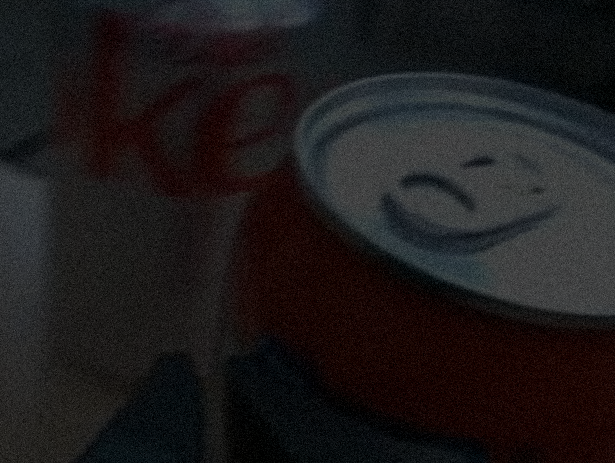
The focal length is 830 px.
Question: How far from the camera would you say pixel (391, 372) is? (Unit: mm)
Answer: 98 millimetres

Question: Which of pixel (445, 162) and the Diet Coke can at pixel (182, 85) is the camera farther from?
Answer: the Diet Coke can at pixel (182, 85)

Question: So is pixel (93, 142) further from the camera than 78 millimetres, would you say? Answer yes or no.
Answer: yes

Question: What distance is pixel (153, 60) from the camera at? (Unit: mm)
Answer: 170 millimetres

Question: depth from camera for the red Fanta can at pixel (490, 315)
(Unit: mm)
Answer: 98 millimetres

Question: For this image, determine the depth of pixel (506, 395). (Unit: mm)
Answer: 97 millimetres

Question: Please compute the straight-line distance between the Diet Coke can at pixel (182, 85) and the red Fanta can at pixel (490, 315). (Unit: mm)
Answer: 97 millimetres

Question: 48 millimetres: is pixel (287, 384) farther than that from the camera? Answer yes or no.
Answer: yes

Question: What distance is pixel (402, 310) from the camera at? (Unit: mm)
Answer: 99 millimetres

